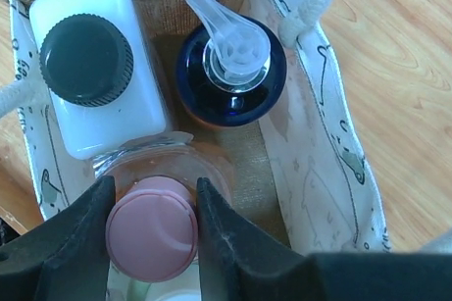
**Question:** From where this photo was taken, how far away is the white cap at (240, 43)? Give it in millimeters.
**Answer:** 143 mm

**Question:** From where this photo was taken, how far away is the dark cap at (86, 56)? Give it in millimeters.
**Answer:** 146 mm

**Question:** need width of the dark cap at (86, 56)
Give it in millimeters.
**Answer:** 35 mm

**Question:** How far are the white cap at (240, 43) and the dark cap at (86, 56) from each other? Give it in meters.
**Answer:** 0.059 m

